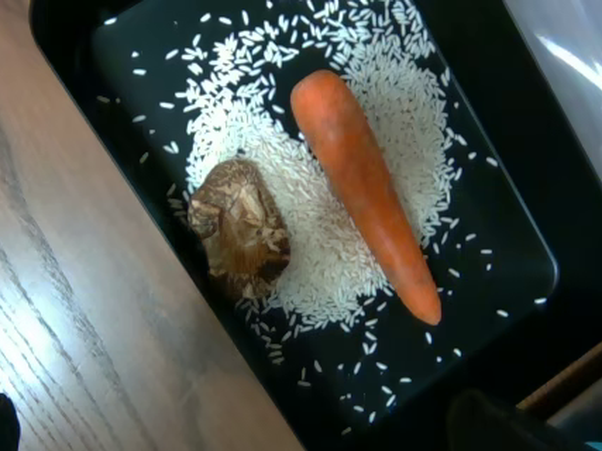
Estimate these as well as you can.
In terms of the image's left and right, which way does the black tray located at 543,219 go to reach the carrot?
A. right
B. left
B
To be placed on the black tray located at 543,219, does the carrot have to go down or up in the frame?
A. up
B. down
B
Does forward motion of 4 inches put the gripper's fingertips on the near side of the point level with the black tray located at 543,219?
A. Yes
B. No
A
